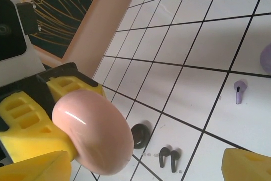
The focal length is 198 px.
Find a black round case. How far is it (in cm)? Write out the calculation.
Position in the image: (140, 136)
Edges: (140, 123), (143, 148)
Span in pixels = sqrt((143 - 140)^2 + (148 - 123)^2) = 25 px
Physical span: about 4.6 cm
Depth = focal length * physical span / span in pixels = 198 * 4.6 / 25 = 36.4 cm
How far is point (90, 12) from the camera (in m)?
0.733
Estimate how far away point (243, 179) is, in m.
0.075
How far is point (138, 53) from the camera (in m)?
0.540
